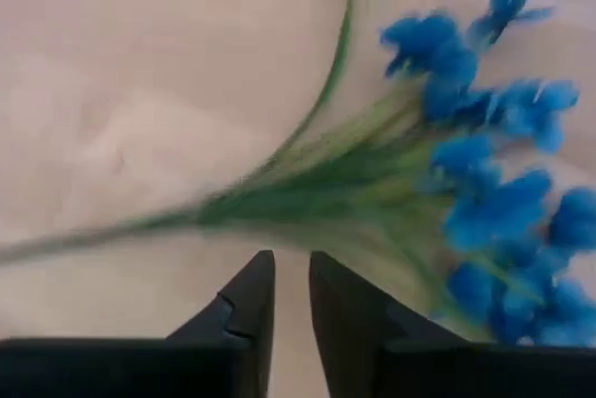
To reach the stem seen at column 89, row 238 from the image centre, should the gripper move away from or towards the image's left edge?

Towards

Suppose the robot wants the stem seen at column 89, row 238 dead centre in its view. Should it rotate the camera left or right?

Left

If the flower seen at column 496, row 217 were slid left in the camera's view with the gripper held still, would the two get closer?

Yes

